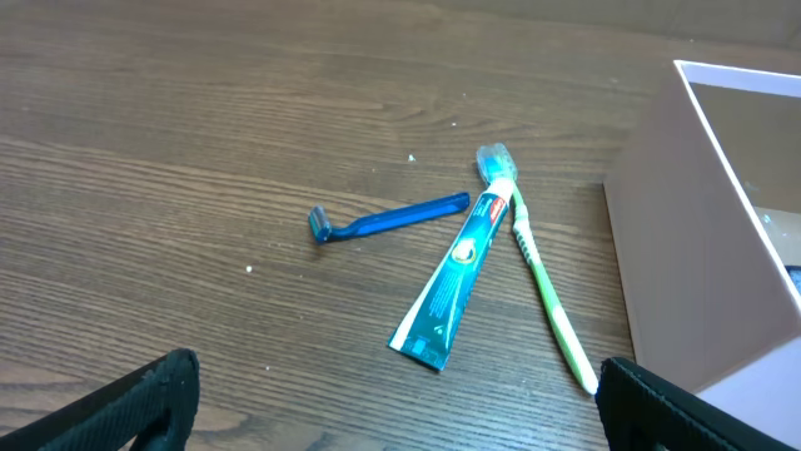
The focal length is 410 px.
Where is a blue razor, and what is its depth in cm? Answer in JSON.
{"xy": [391, 219], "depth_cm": 28.1}
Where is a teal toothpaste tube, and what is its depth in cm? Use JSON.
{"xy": [421, 338], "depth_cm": 22.4}
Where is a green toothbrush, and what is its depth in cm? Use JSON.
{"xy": [496, 163], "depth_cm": 31.1}
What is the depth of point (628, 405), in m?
0.083
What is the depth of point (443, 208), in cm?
29.0
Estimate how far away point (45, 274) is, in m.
0.246
